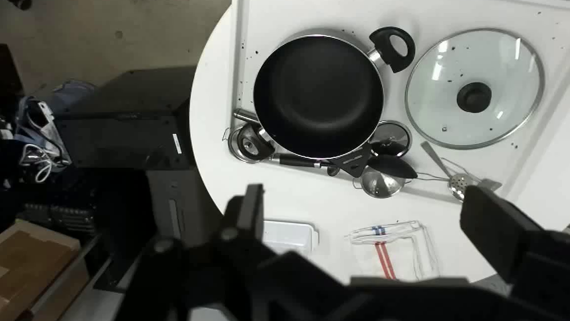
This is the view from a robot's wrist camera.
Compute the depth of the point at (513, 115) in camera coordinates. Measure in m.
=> 0.726 meters.
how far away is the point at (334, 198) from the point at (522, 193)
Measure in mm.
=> ~426 millimeters
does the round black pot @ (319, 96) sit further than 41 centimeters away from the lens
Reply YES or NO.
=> YES
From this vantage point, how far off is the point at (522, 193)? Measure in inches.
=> The depth is 31.7 inches.
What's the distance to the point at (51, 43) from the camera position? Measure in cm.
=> About 186.7 centimeters from the camera.
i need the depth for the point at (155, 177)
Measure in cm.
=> Roughly 165.8 centimeters.
